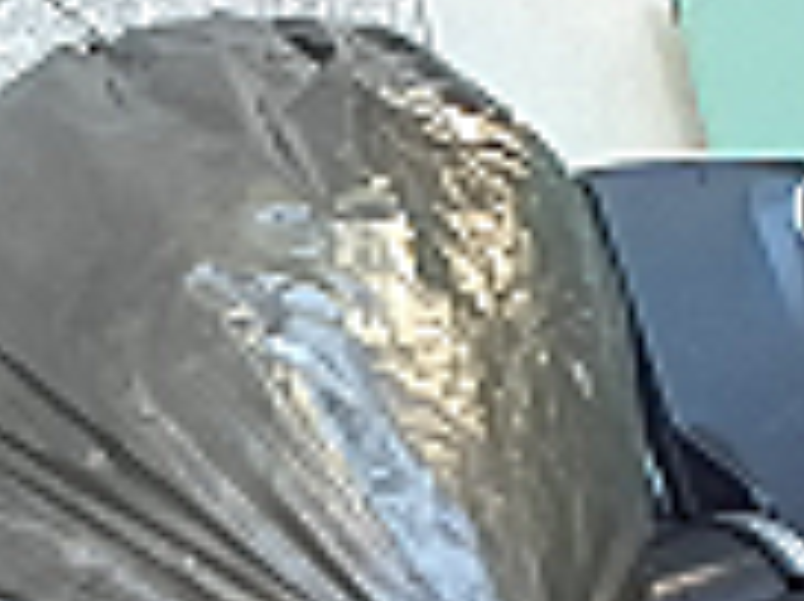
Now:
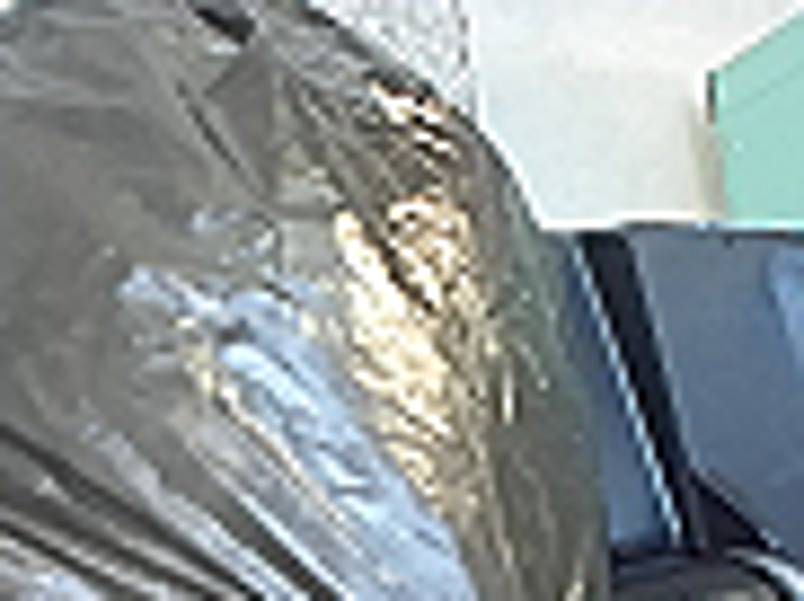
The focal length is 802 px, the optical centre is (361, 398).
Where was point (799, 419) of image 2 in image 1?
[789, 360]
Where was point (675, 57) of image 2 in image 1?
out of view
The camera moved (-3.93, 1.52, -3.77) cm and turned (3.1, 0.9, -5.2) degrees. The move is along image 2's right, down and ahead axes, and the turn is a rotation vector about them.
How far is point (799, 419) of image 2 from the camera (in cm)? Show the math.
Match in image 1: (789, 360)
Lens distortion: small
Corrected for the turn = (789, 360) rotated by (-3.1, -0.9, 5.2) degrees = (773, 442)
Parallax in x = 773 - 799 = -26 px
Pixels from centre = 773 - 361 = 412 px
Depth = (focal length * move right - pixels from centre * move ahead) / parallax = (802 * (-3.93) - 412 * (-3.77)) / (-26) = (-3151.86 - (-1553.24)) / (-26) = -1598.62 / (-26) = 61.5 cm
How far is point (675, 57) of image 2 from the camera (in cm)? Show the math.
Match in image 1: out of view, so can't triangulate
Depth: about 101.1 cm
